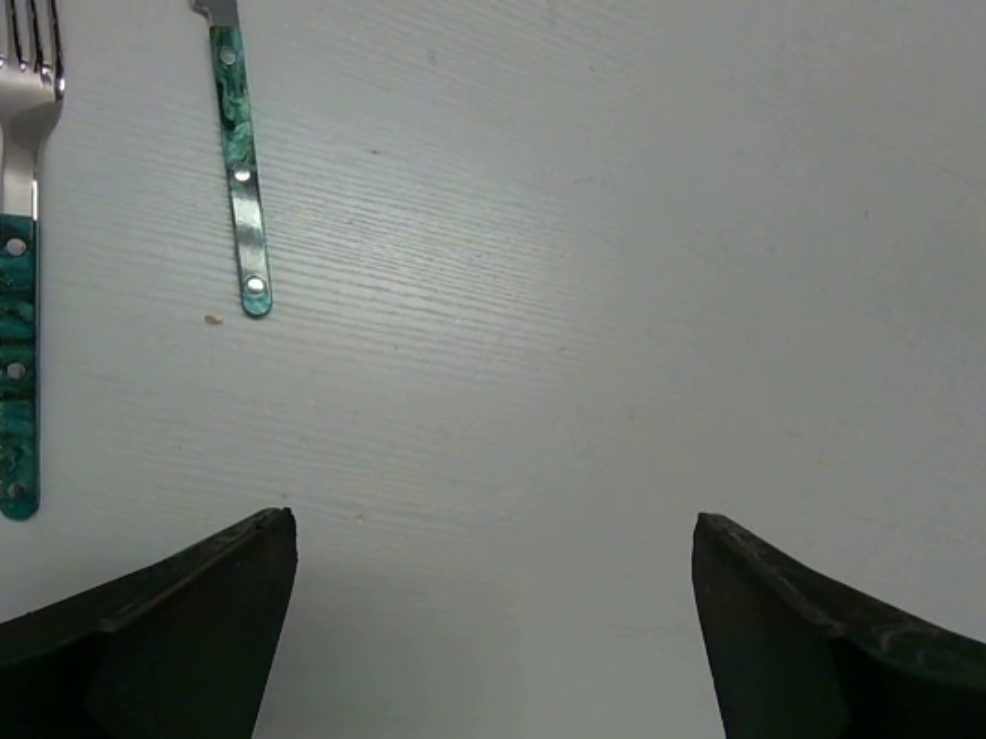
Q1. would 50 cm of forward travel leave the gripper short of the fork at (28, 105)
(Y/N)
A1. N

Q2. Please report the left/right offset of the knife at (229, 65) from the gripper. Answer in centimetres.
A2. left: 11.3 cm

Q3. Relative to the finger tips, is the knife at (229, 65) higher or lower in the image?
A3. higher

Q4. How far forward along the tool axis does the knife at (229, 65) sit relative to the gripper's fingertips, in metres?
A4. 0.223 m

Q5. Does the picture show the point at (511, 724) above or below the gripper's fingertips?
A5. below

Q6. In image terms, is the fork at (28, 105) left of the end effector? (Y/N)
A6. Y

